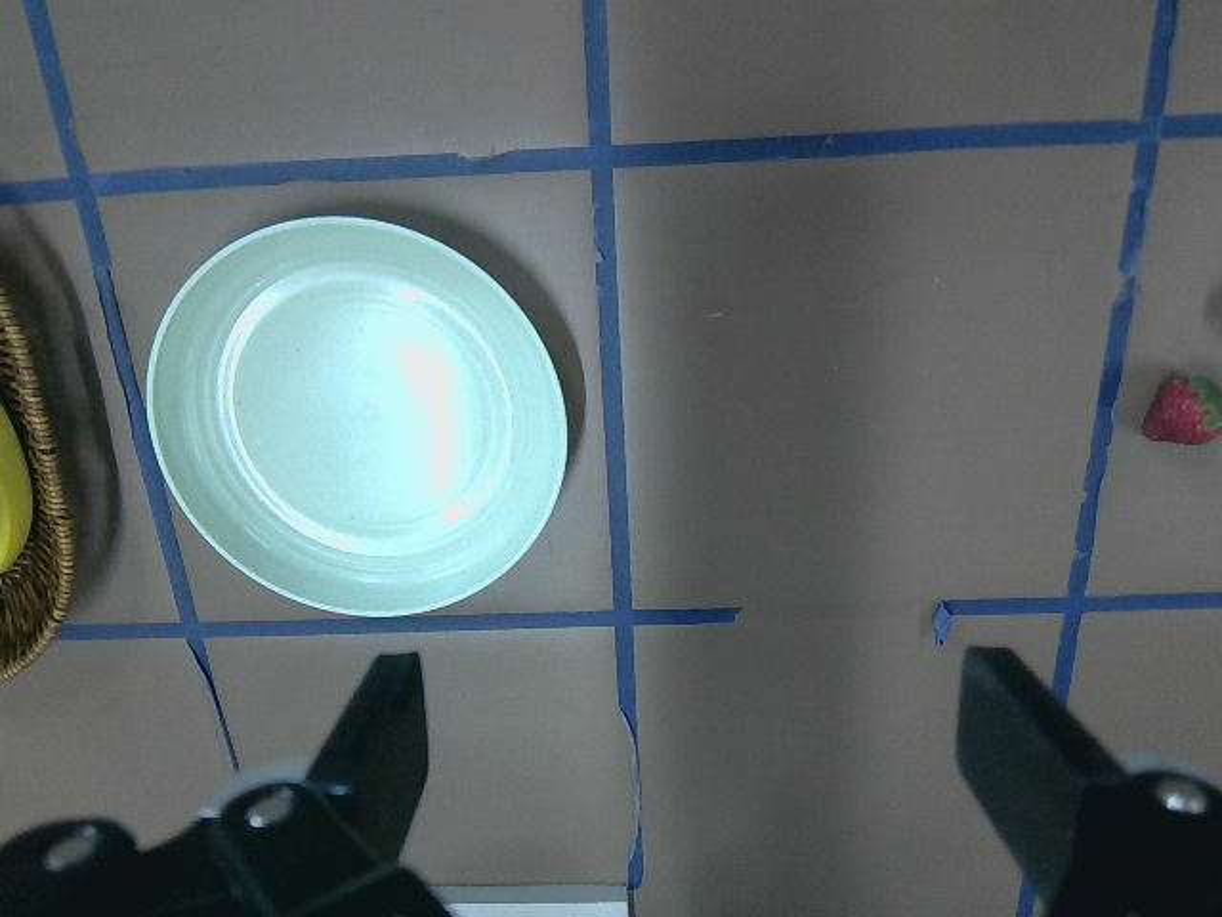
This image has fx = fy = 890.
Judging by the image, how wide do you think the plate at <358, 409> is? [centimetres] A rough figure will do. Approx. 19 cm
